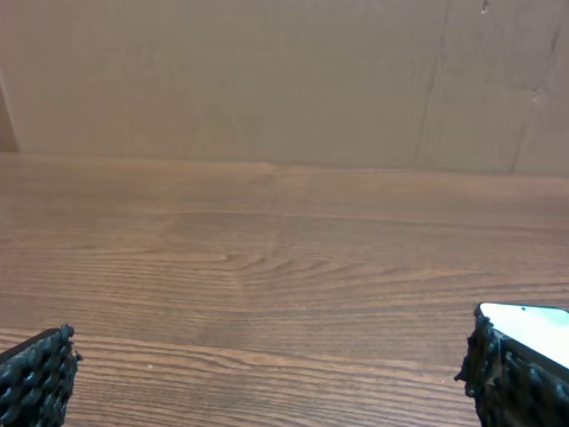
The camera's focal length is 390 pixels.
Operator: Along the gripper's forward direction, how far do the fingertips have left to the phone? Round it. Spell it out.
Robot: Sixteen centimetres.
Operator: Before grasping the phone, does the gripper need to go left? Reply YES or NO.
Robot: NO.
